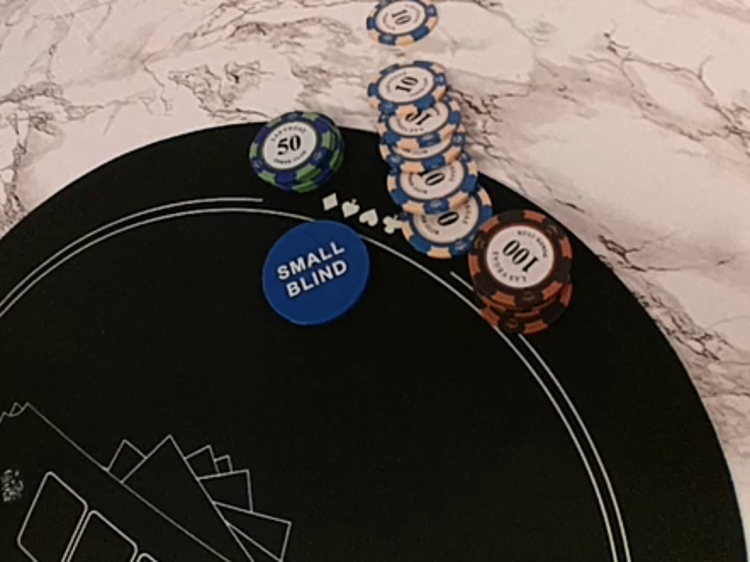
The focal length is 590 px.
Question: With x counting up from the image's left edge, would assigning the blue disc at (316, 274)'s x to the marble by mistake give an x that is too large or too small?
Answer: Too small.

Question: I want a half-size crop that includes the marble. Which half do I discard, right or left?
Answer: Left.

